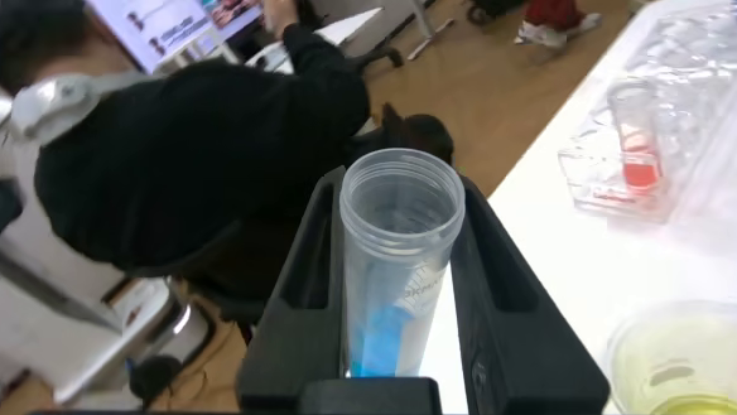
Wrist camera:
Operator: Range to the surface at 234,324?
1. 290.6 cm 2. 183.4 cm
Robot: 2. 183.4 cm
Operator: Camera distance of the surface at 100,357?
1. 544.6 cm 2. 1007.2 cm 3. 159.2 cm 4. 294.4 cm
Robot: 3. 159.2 cm
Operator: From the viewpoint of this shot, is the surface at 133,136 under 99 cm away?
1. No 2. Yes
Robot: 2. Yes
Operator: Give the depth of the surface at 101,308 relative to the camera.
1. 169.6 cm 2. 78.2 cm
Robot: 1. 169.6 cm
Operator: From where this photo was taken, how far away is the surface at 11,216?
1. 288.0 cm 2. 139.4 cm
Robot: 2. 139.4 cm
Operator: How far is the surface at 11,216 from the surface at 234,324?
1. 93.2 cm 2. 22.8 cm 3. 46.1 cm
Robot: 1. 93.2 cm
